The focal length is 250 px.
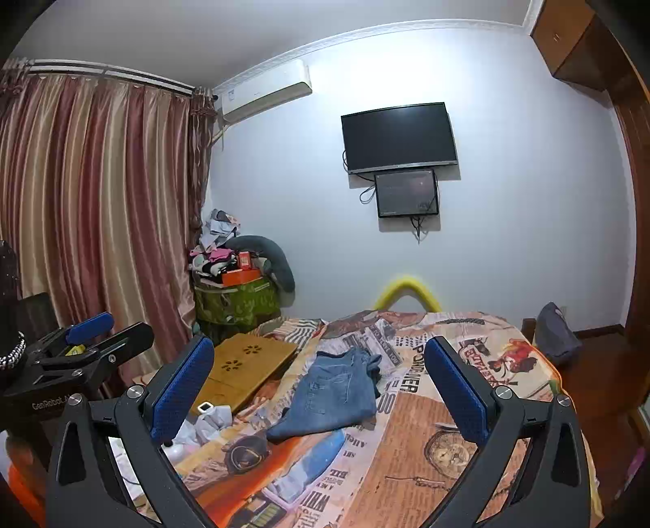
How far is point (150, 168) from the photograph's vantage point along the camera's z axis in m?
1.52

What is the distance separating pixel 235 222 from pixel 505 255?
83.83 inches

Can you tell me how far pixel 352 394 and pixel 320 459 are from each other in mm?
184

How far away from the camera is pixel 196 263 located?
184.4cm

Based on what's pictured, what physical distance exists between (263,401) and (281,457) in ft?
1.25

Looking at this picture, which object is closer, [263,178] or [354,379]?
[354,379]

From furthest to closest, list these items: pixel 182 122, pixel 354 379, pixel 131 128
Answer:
pixel 182 122 > pixel 131 128 > pixel 354 379

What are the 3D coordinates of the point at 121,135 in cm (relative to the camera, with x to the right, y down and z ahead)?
(-144.3, -99.5, 123.0)

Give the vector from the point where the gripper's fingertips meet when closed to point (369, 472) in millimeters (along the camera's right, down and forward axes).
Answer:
(82, 282, 165)

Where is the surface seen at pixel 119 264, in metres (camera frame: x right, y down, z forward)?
(-1.296, -0.036, 1.279)

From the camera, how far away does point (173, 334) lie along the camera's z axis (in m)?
1.56

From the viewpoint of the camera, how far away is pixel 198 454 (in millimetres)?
404

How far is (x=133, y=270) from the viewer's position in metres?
1.35

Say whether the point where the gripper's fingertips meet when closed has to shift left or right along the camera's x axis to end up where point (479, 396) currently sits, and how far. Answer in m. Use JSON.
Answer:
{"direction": "right", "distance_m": 0.055}

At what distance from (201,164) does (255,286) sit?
126.7 centimetres

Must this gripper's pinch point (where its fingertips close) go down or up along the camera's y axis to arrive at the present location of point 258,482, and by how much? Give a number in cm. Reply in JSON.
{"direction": "down", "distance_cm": 30.8}

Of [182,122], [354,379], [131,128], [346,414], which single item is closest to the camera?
[346,414]

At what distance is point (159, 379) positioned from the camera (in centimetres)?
7.5

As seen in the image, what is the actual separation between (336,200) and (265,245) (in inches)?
24.22

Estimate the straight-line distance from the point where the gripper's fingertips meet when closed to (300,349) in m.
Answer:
0.94

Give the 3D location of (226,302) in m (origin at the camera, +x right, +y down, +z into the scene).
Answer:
(-0.654, 0.237, 1.728)

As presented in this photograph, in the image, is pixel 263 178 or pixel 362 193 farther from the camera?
pixel 263 178

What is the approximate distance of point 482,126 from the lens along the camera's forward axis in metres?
1.20

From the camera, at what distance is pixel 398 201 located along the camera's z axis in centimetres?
149.6

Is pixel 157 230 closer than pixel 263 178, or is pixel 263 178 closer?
pixel 157 230

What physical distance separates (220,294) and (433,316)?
1425 mm

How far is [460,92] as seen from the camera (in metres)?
1.20
